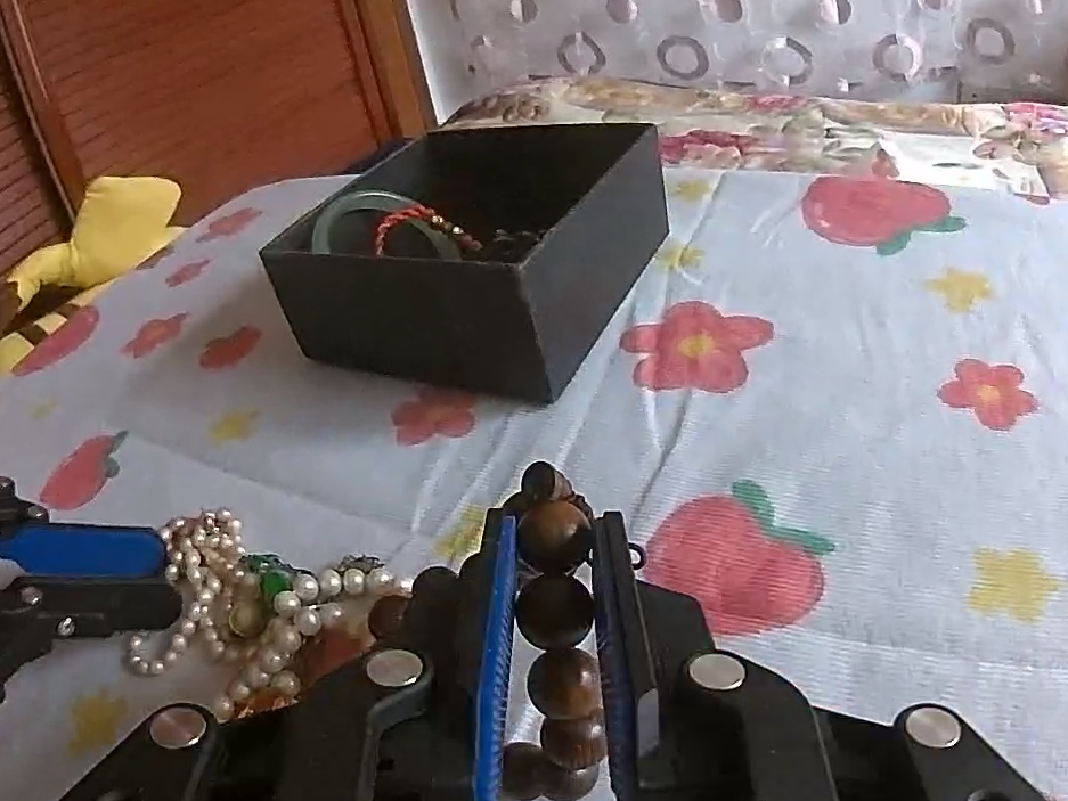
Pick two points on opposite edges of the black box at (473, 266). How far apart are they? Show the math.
Physical size ≈ 15.7 cm
Edges: (269, 275), (650, 259)
Size in the image = √((650 - 269)² + (275 - 259)²) = 381 px
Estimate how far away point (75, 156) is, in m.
0.777
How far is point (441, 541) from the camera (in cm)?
20.2
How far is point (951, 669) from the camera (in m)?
0.134
